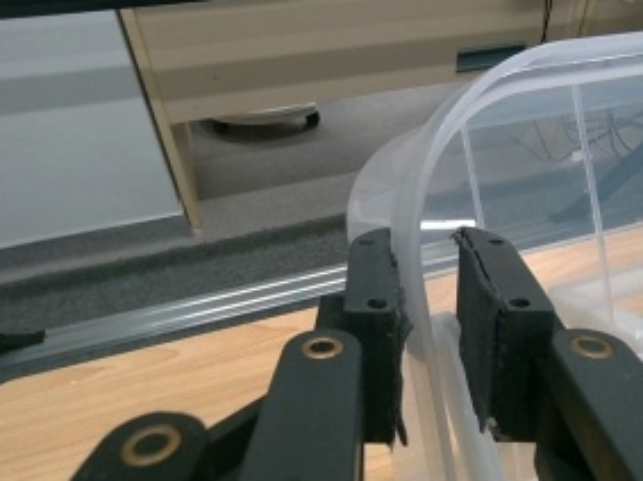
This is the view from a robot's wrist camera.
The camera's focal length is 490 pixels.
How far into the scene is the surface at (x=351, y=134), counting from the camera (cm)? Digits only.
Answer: 177.0
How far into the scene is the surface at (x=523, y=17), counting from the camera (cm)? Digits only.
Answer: 129.1
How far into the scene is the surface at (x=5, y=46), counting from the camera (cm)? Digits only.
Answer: 103.6
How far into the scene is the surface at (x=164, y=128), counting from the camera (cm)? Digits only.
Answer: 121.5
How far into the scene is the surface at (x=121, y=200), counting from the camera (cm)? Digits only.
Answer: 130.2
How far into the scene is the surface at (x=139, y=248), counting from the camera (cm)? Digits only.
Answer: 137.6
